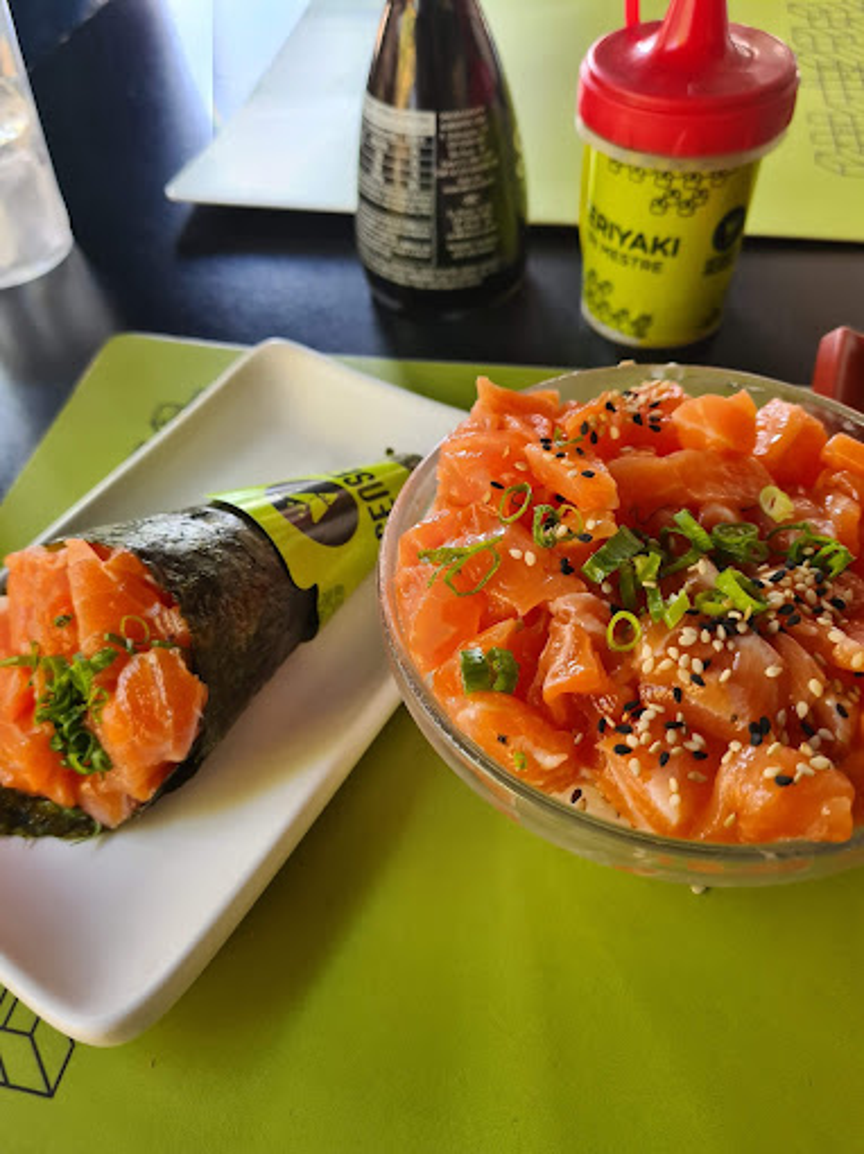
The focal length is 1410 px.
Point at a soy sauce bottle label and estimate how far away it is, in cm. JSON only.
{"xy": [430, 197], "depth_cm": 51.0}
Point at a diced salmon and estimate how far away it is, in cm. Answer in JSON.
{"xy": [790, 442], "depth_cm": 37.9}
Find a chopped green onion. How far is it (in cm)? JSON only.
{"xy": [460, 560], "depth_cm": 35.5}
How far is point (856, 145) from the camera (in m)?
0.637
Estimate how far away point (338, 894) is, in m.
0.393
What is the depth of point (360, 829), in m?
0.406
